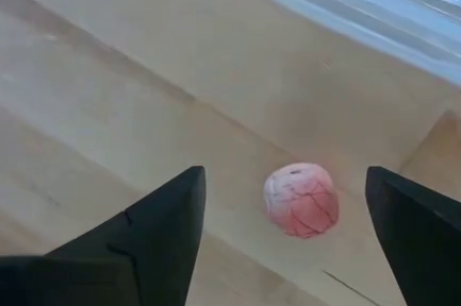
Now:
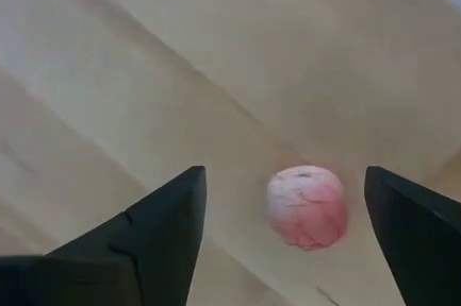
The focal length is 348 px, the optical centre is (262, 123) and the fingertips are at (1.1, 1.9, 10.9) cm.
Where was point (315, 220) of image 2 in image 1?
[308, 211]
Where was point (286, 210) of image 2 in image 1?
[281, 205]
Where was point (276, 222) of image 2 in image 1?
[273, 216]
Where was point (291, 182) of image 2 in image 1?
[283, 179]
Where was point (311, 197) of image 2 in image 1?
[302, 190]
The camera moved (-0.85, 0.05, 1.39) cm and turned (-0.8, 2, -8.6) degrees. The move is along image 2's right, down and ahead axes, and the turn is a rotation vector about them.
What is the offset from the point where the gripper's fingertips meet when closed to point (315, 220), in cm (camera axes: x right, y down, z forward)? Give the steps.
Same point in image 1: (308, 211)
Lens distortion: small
Corrected for the turn = (308, 211) rotated by (0.8, -2, 8.6) degrees = (282, 211)
Shift in x = 282 − 315 = -33 px
Pixels from centre = 282 − 262 = 20 px
Depth = (focal length × move right − pixels from centre × move ahead) / shift = (348 × (-0.85) − 20 × 1.39) / (-33) = (-295.8 − 27.8) / (-33) = -323.6 / (-33) = 9.8 cm
Right of the camera = (x − centre x) × depth / focal length = (315 − 262) × 9.8 / 348 = 1.5 cm
Down from the camera = (y − centre y) × depth / focal length = (220 − 123) × 9.8 / 348 = 2.7 cm
From the fingertips = (right, down, depth) − fingertips = (1.5, 2.7, 9.8) − (1.1, 1.9, 10.9) = (0.4, 0.8, -1.1) cm
Between the fingers? yes
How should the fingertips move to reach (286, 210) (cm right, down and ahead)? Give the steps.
Same point in image 1: (281, 205)
Lens distortion: small
Corrected for the turn = (281, 205) rotated by (0.8, -2, 8.6) degrees = (257, 201)
Shift in x = 257 − 286 = -29 px
Pixels from centre = 257 − 262 = -5 px
Depth = (focal length × move right − pixels from centre × move ahead) / shift = (348 × (-0.85) − (-5) × 1.39) / (-29) = (-295.8 − (-6.95)) / (-29) = -288.85 / (-29) = 10.0 cm
Right of the camera = (x − centre x) × depth / focal length = (286 − 262) × 10.0 / 348 = 0.7 cm
Down from the camera = (y − centre y) × depth / focal length = (210 − 123) × 10.0 / 348 = 2.5 cm
From the fingertips = (right, down, depth) − fingertips = (0.7, 2.5, 10.0) − (1.1, 1.9, 10.9) = (-0.4, 0.6, -0.9) cm
Between the fingers? yes
